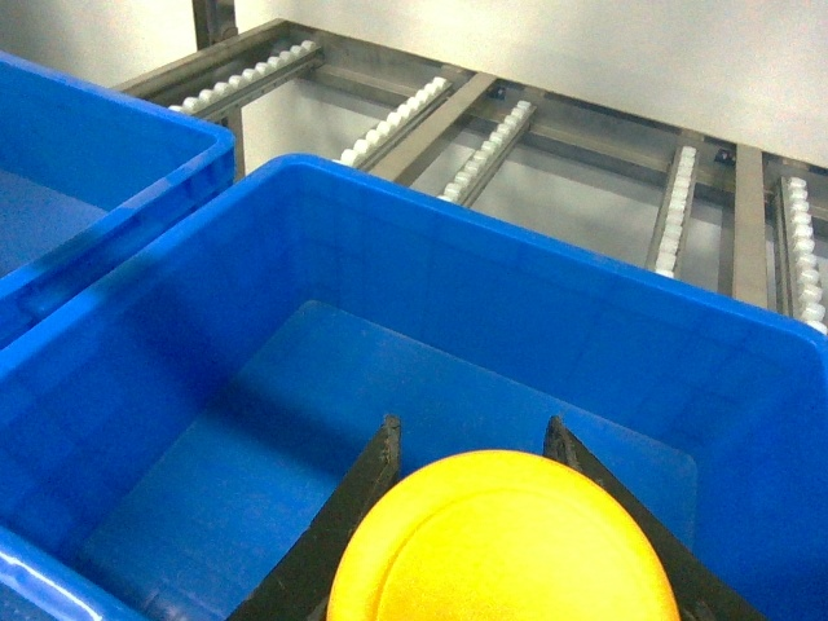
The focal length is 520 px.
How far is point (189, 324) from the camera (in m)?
0.375
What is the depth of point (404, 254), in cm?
42.6
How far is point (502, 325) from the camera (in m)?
0.431
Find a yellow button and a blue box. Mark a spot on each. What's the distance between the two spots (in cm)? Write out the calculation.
Yellow button: pixel (505, 550), depth ≈ 6.0 cm
Blue box: pixel (518, 247), depth ≈ 37.4 cm
Offset across the image ≈ 10.0 cm
Depth offset = 37.4 − 6.0 = 31.4 cm
Straight-line distance = √(offset across the image² + depth offset²) = √(10.0² + 31.4²) = 33.0 cm
